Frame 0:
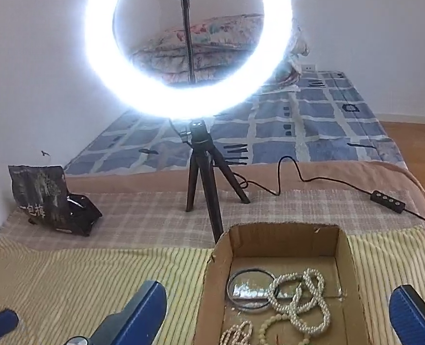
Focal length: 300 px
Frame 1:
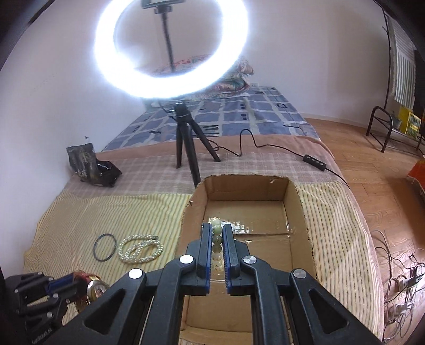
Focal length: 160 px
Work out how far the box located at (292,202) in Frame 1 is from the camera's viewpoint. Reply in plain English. It's 10.0 in away.
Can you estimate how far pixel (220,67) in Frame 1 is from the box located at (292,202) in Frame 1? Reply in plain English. 10.1 in or so.
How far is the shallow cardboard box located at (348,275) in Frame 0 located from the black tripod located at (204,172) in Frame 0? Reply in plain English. They're about 10.1 in apart.
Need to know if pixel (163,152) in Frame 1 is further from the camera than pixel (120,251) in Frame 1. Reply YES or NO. YES
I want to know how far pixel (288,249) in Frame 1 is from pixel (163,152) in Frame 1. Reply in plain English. About 17.8 in apart.
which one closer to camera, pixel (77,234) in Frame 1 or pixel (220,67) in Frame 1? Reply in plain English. The closer one is pixel (220,67) in Frame 1.
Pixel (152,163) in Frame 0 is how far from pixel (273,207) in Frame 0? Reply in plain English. I'd say 14.9 in.
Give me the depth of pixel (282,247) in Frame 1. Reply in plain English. I'd say 9.4 in.
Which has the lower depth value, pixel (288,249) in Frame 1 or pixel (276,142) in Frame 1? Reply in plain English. Pixel (288,249) in Frame 1, by the look of it.
